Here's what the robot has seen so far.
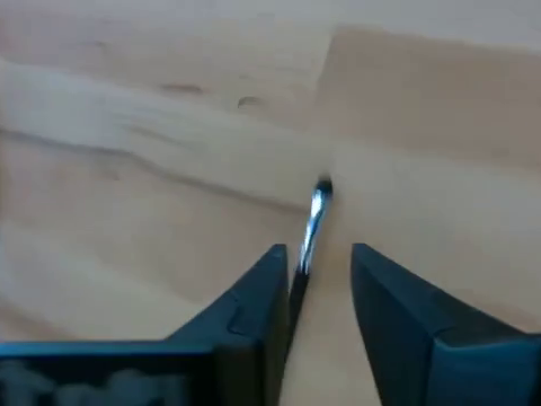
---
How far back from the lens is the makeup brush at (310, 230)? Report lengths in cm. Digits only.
15.1

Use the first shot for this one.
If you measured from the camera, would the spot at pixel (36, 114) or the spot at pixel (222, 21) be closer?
spot at pixel (222, 21)

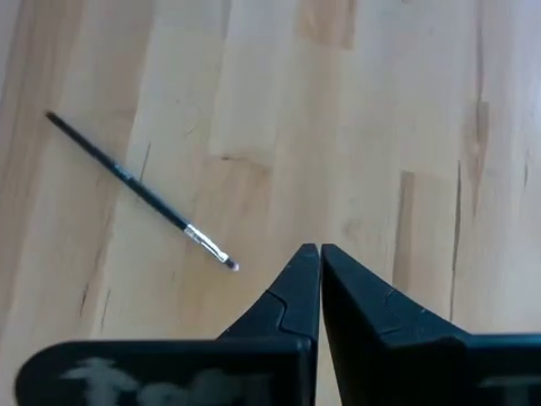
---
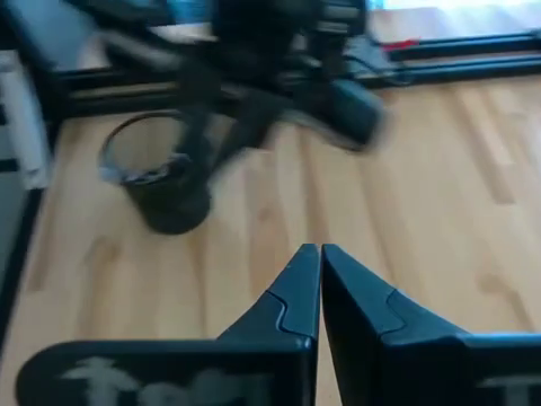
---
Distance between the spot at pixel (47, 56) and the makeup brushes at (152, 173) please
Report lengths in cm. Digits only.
25.4

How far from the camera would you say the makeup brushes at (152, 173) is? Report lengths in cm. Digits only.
31.5

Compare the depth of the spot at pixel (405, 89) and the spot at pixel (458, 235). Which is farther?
spot at pixel (405, 89)

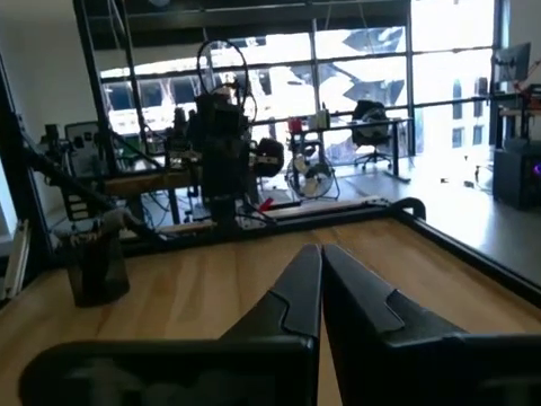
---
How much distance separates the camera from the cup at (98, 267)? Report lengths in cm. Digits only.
56.2

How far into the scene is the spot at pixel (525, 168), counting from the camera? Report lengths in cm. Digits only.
306.2

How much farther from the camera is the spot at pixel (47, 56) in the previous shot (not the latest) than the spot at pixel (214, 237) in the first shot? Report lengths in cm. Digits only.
27.3

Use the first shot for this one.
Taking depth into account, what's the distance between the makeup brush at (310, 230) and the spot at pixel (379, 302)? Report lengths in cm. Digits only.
7.2

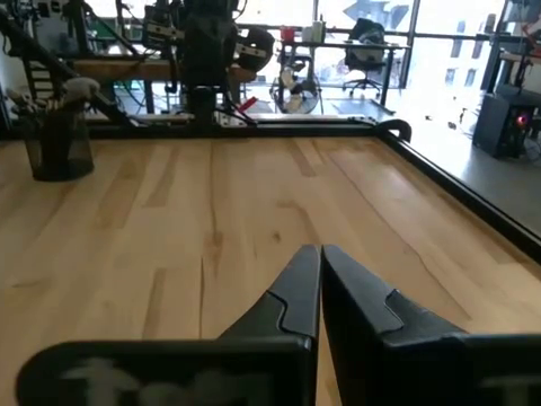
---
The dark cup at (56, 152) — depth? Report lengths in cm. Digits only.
52.1

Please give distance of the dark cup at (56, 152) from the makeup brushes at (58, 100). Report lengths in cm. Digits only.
7.4

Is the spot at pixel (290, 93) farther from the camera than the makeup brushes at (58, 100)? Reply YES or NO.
YES

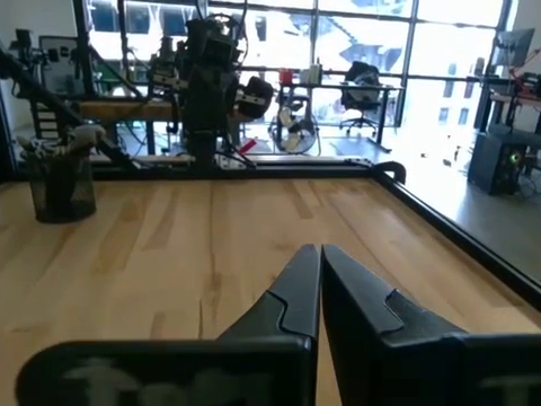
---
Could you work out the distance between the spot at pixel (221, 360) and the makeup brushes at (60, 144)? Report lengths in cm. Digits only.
55.7

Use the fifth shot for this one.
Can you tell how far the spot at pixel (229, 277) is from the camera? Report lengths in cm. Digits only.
35.6

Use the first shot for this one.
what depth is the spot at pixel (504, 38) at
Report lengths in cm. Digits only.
12.3

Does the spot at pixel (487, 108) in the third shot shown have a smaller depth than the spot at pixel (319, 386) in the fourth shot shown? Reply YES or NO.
NO

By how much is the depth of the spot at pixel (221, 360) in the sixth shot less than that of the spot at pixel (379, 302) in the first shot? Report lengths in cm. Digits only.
4.5

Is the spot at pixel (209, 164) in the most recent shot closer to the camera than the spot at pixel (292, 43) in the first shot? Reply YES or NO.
NO

